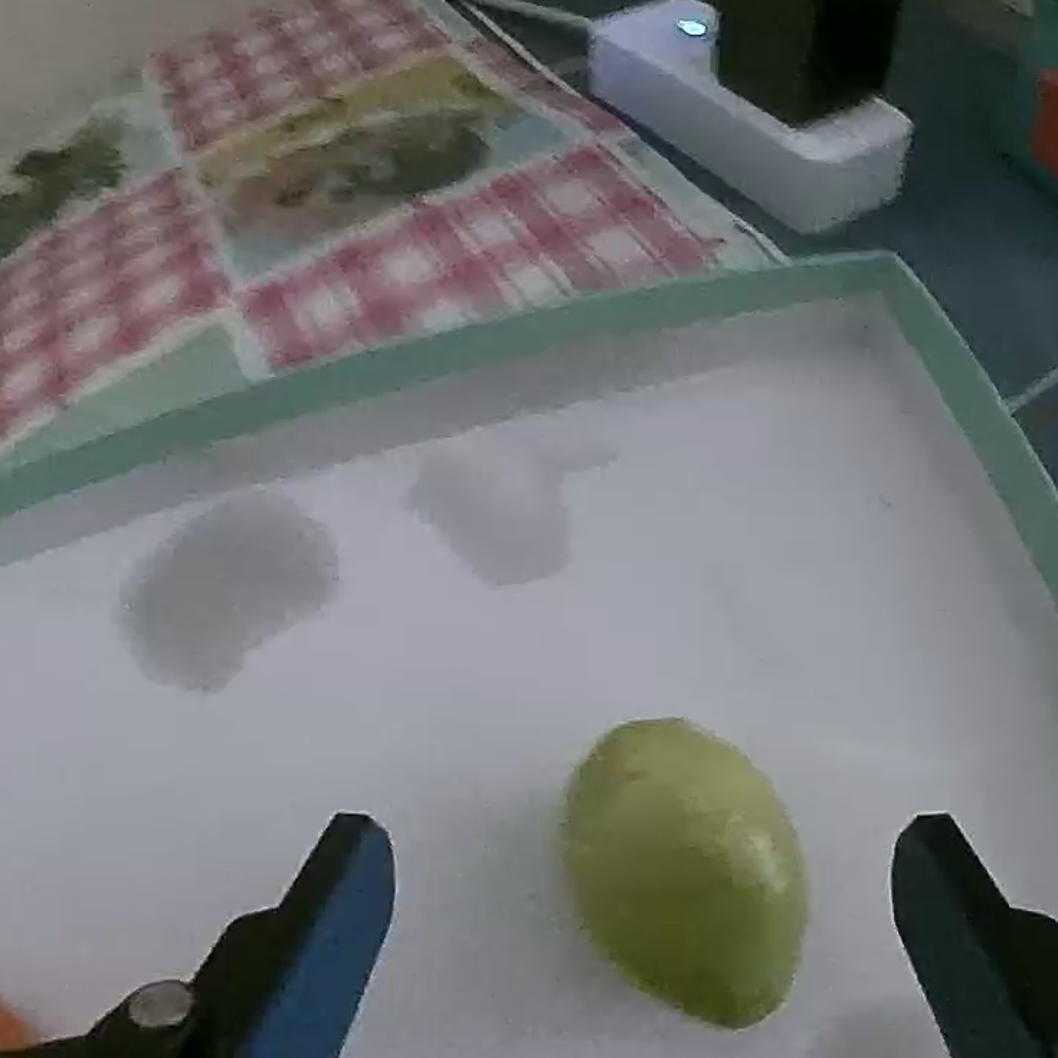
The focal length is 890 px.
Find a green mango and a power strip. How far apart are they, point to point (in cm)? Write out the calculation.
Green mango: pixel (677, 835), depth ≈ 13.3 cm
Power strip: pixel (821, 173), depth ≈ 23.3 cm
Difference across the image ≈ 16.8 cm
Depth difference = 23.3 − 13.3 = 10.0 cm
Distance = √(difference across the image² + depth difference²) = √(16.8² + 10.0²) = 19.6 cm
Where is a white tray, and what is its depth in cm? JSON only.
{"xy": [821, 550], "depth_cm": 19.4}
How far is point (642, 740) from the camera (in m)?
0.143
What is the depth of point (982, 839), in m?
0.163
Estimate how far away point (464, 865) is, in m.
0.164
